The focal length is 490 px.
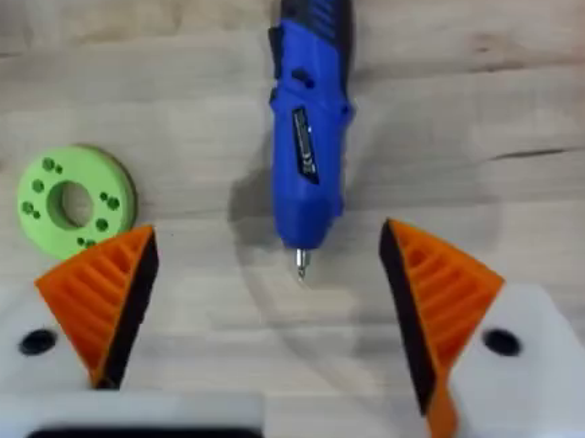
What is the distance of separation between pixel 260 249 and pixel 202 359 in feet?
0.34

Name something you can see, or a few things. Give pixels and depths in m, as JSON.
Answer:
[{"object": "blue screwdriver", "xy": [305, 129], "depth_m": 0.323}, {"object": "lime-green disc", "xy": [75, 202], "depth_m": 0.379}]

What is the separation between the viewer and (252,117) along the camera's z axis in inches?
14.38

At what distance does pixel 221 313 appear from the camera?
390mm

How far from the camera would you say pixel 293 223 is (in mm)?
332

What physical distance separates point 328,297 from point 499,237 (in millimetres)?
132

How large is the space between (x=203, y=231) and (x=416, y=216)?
161 millimetres

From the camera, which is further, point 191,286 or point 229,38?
point 191,286

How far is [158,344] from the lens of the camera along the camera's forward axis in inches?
15.60

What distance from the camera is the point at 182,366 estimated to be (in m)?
0.40

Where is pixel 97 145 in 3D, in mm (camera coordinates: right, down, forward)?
(-152, -57, 373)

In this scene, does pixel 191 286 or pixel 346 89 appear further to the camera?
pixel 191 286

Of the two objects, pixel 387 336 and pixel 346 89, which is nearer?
pixel 346 89

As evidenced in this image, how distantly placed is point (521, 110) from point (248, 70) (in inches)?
7.68

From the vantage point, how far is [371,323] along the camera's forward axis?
0.39 meters

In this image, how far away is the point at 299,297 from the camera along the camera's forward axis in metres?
0.39

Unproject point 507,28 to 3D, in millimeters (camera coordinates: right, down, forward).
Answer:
(147, -131, 349)

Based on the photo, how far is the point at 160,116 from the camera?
0.37 meters
